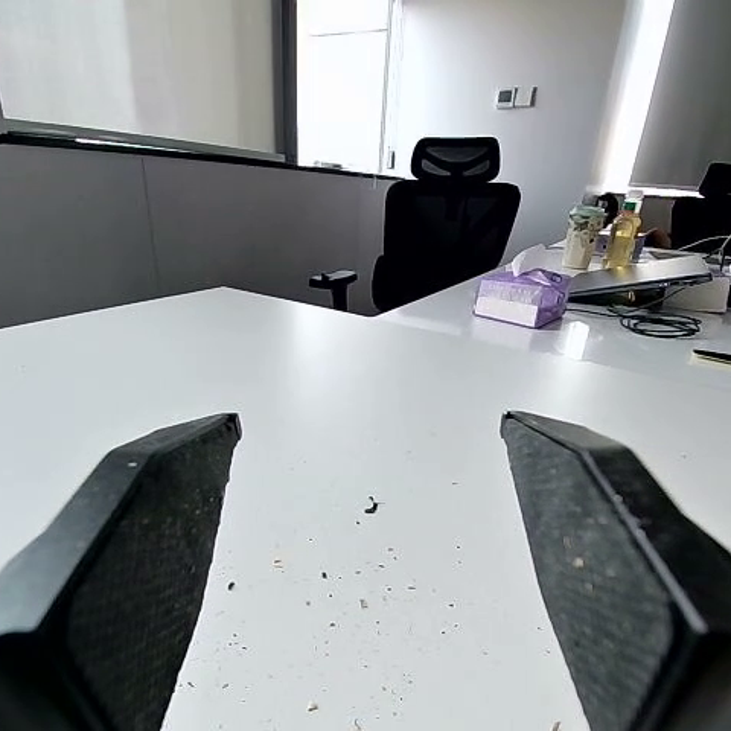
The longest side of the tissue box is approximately 12.8 cm.
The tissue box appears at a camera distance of 62.5 cm.
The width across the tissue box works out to 7.1 cm.
